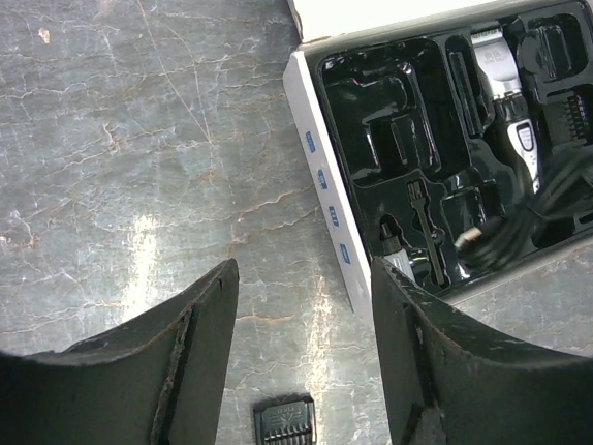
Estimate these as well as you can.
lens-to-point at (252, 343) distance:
12.9 inches
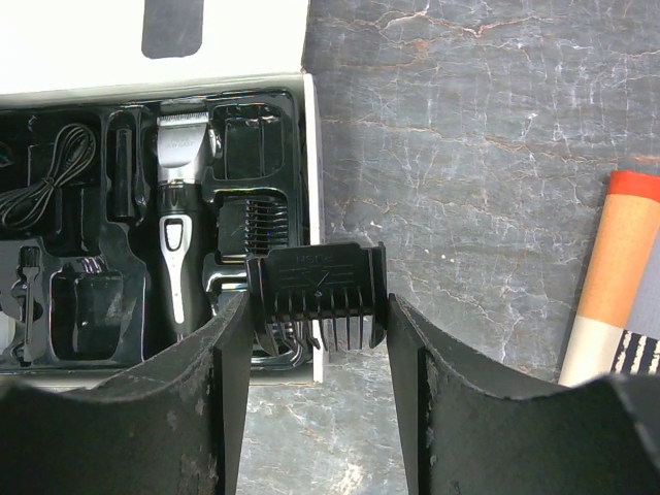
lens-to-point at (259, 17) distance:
11.1 inches
